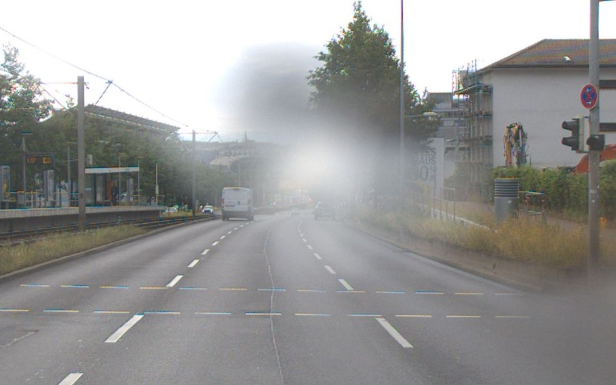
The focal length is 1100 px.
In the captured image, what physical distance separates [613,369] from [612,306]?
21.1ft

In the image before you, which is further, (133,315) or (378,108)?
(378,108)

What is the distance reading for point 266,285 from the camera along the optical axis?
20.0 m

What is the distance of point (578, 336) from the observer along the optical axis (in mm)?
12793

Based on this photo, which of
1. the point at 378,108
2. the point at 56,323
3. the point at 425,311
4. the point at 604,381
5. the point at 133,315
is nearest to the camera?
the point at 604,381

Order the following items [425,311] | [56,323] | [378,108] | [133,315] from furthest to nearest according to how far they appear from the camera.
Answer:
[378,108] → [425,311] → [133,315] → [56,323]

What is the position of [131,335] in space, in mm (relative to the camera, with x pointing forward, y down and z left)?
(12590, 1573, 2045)

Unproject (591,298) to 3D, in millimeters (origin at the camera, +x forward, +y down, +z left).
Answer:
(17907, 1646, -4607)

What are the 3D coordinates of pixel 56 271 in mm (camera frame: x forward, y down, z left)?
(22553, 1565, 5220)

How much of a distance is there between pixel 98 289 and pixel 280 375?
9494 mm

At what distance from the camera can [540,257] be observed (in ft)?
71.0

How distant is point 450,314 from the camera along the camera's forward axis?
1511cm

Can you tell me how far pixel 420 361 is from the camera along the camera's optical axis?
10610mm

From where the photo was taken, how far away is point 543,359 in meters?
11.0

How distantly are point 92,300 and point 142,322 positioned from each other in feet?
11.0

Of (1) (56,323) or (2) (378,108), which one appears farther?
(2) (378,108)

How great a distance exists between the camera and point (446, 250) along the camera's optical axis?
31827 millimetres

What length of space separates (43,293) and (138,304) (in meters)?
2.24

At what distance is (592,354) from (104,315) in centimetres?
645

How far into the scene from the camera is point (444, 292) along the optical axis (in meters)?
18.9

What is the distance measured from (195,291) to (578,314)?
20.9 feet

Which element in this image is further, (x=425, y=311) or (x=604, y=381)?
(x=425, y=311)

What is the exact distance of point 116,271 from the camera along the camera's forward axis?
23.1 metres
